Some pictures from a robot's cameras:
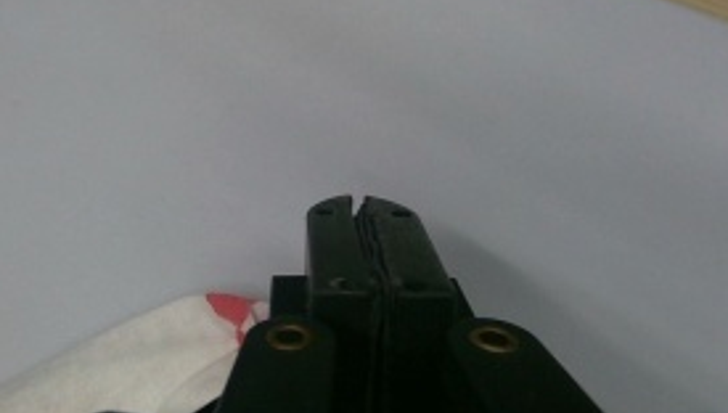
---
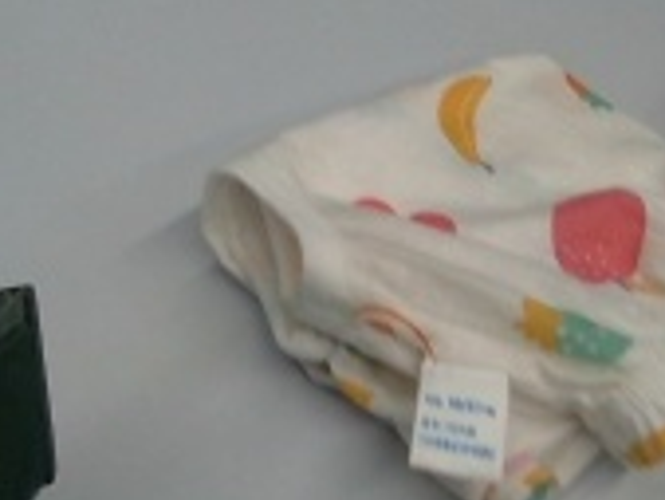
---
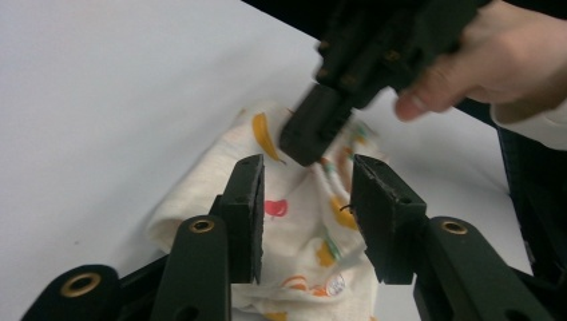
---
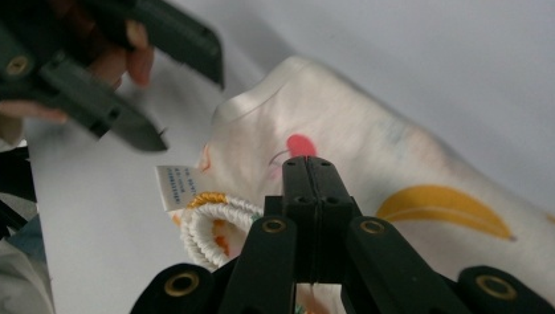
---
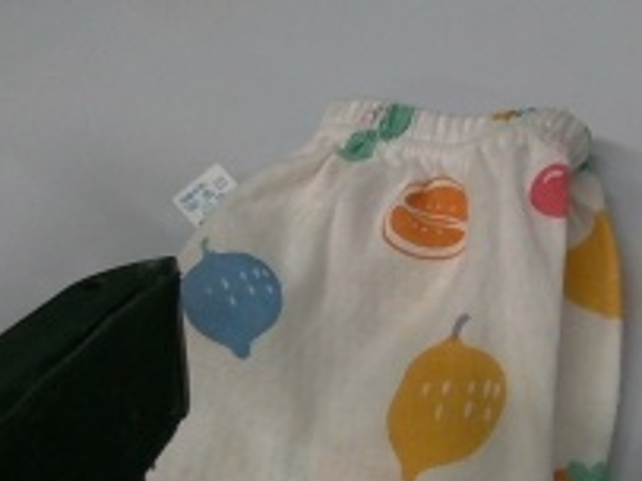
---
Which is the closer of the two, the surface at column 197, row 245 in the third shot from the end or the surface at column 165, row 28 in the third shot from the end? The surface at column 197, row 245 in the third shot from the end is closer.
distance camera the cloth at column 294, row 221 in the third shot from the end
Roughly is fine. Close to 17 cm.
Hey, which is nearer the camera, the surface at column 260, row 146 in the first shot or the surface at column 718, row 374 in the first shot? The surface at column 718, row 374 in the first shot sits closer.
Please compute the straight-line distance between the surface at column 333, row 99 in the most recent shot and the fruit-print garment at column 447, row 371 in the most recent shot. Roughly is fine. Close to 15 cm.
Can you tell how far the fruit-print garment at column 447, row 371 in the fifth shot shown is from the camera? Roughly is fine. Close to 16 cm.
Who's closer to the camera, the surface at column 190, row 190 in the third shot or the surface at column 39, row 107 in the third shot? the surface at column 190, row 190 in the third shot
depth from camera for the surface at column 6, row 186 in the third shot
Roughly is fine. The camera is 14 cm from the surface at column 6, row 186 in the third shot.
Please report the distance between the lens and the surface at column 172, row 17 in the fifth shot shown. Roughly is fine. Its depth is about 39 cm.
